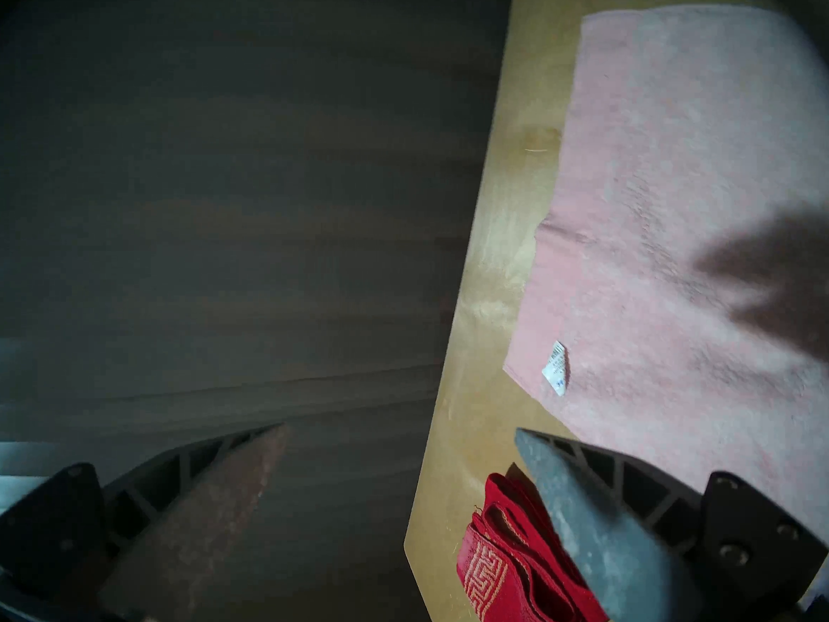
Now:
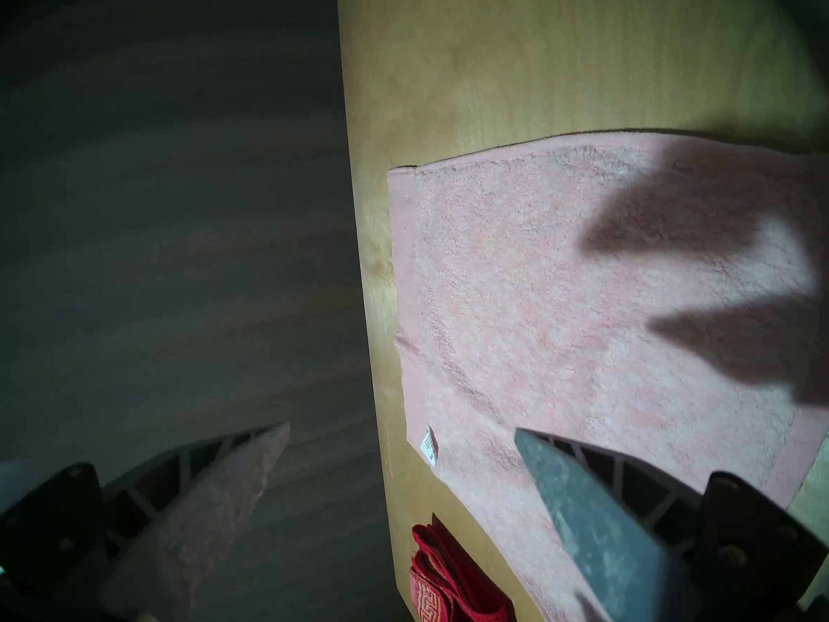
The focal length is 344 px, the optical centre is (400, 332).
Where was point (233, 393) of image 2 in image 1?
[266, 306]
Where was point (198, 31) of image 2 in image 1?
out of view
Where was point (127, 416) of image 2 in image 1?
[147, 308]
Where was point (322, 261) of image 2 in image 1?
[393, 180]
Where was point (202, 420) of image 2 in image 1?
[226, 329]
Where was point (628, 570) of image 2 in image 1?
on the gripper
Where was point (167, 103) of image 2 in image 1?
out of view
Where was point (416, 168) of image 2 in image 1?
[640, 10]
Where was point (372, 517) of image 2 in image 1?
[375, 470]
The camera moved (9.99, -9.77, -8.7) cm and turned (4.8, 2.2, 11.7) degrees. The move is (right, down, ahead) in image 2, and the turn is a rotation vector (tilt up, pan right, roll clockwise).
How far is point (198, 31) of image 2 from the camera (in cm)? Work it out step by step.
In image 1: out of view, so can't triangulate
Depth by eye ~ 61.6 cm
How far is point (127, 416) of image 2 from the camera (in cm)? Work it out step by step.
In image 1: (147, 308)
Lens distortion: too large to triangulate
Depth by eye ~ 89.1 cm
